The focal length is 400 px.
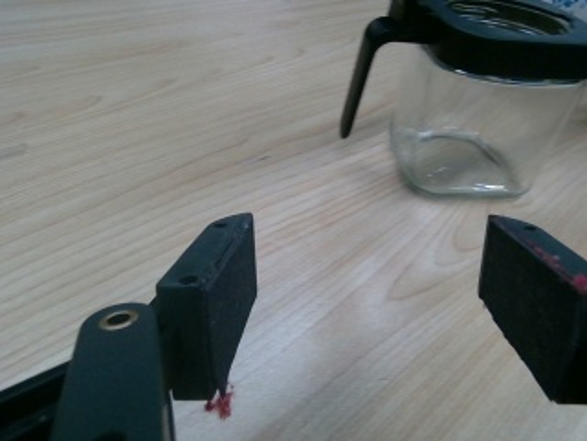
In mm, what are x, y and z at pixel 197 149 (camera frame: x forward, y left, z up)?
(226, 52, 39)

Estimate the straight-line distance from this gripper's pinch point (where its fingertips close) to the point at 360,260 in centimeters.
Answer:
5.8

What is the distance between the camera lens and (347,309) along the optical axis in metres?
0.15

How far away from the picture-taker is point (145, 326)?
66 millimetres

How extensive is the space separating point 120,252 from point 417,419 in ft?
0.42

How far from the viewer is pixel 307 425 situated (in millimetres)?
120

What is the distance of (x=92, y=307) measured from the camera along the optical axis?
0.15 meters

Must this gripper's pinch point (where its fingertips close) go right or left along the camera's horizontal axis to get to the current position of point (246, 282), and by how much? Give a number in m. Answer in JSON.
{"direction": "left", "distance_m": 0.031}

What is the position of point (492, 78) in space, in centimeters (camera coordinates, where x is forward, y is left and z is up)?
(15.4, -8.0, 5.8)

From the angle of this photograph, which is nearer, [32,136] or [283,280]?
[283,280]

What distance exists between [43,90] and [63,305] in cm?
17.8

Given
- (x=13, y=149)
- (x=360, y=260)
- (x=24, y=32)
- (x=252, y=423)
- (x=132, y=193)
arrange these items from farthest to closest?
(x=24, y=32)
(x=13, y=149)
(x=132, y=193)
(x=360, y=260)
(x=252, y=423)

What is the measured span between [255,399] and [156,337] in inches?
2.88

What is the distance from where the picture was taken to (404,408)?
0.12 metres

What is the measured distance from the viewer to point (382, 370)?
0.13 metres

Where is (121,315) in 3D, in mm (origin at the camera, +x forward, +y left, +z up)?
(70, 29, -16)

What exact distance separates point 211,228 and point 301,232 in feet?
0.29

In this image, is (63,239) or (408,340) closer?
(408,340)

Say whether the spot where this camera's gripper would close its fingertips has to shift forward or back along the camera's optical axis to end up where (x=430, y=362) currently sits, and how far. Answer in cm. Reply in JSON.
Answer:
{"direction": "forward", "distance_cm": 2.3}

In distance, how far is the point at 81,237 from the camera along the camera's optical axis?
0.571ft

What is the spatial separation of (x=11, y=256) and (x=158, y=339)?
135mm

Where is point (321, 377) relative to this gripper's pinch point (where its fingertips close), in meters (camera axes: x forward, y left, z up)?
(0.019, 0.011, -0.044)

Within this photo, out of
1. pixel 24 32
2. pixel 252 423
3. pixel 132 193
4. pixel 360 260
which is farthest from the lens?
pixel 24 32

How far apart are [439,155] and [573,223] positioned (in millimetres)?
80

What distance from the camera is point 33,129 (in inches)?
9.19

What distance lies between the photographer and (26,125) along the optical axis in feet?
0.77

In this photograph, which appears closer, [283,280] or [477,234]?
[283,280]
